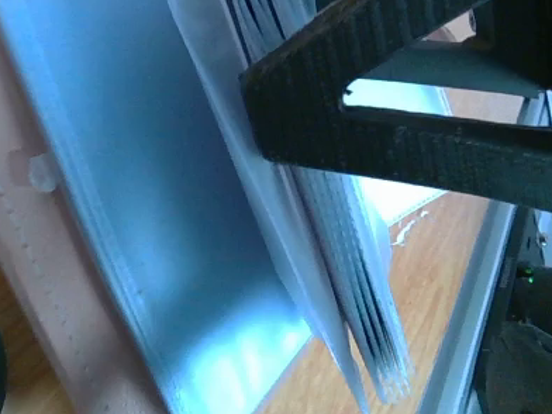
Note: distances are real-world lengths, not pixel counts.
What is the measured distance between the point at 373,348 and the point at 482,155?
4.6 centimetres

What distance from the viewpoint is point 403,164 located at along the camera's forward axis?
0.294ft

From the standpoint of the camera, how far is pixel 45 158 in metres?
0.09

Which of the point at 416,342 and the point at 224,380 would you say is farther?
the point at 416,342

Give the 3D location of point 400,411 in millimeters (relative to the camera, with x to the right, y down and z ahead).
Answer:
(54, 89, 253)

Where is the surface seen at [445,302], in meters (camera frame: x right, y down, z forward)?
(0.092, 0.051, 0.310)

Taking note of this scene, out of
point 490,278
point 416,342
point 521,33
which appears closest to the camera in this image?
point 521,33

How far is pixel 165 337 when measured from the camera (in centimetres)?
10.5

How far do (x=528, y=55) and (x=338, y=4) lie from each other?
8.1cm

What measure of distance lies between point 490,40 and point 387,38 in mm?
74

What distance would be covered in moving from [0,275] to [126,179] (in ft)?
0.10

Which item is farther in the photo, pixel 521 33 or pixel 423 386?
pixel 423 386

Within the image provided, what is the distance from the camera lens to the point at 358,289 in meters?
0.11

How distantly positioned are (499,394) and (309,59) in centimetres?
6.3

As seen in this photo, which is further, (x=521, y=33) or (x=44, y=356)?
(x=521, y=33)

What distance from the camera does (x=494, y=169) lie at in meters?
0.09

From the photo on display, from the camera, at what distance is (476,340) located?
1.139 feet

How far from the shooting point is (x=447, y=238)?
1.043 ft

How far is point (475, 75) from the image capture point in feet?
0.47

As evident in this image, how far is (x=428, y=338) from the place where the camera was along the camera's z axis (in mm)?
286

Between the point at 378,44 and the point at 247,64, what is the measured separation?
0.02 meters

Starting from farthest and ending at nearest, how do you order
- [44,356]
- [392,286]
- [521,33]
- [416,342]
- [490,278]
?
1. [490,278]
2. [416,342]
3. [392,286]
4. [521,33]
5. [44,356]

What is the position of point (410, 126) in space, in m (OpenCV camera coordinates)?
(0.021, -0.013, 0.087)
